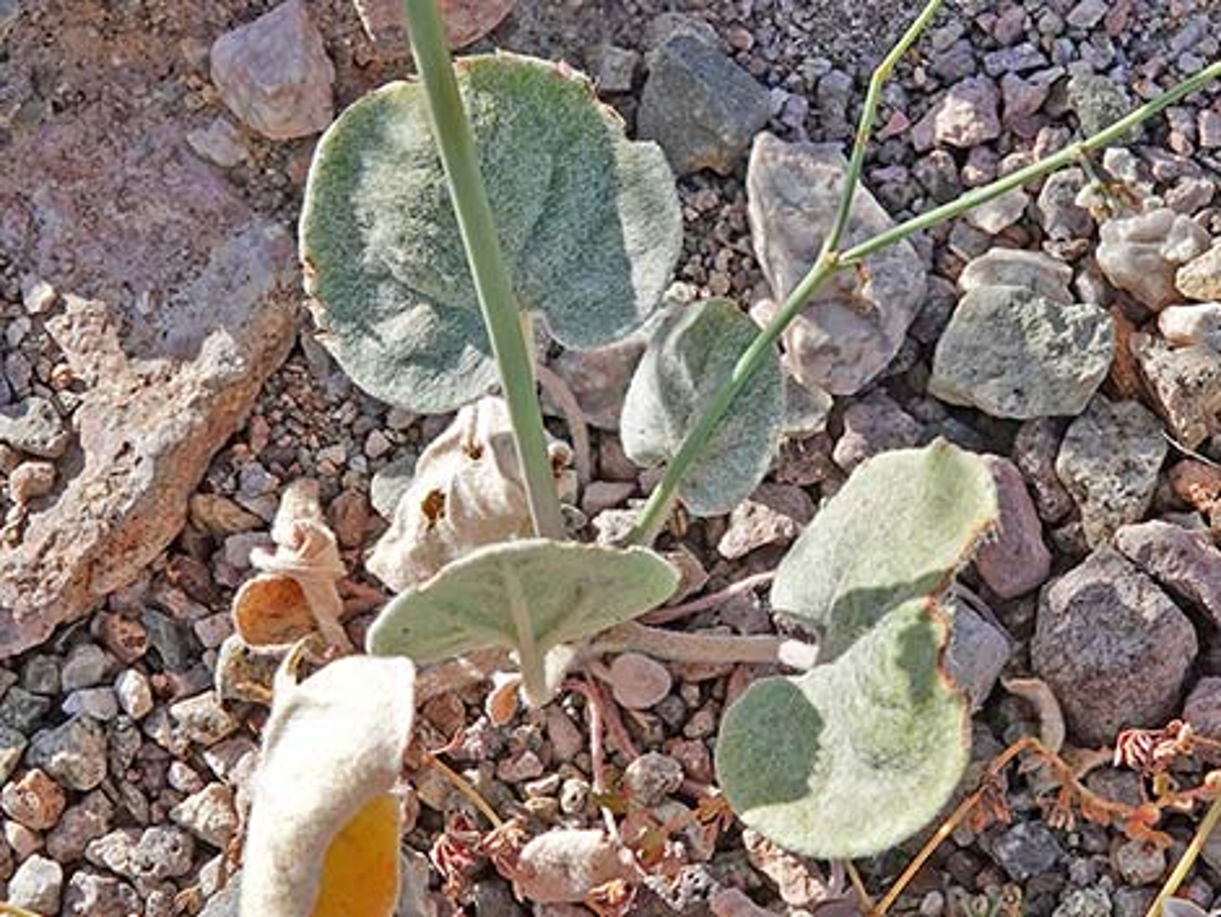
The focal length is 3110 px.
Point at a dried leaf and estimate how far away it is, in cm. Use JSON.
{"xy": [461, 497], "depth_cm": 29.7}
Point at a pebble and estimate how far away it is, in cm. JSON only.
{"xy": [848, 302], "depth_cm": 31.6}
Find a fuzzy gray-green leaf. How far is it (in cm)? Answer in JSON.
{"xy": [539, 211], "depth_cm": 30.1}
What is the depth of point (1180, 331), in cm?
31.3
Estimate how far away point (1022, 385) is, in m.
0.31
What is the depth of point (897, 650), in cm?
26.9
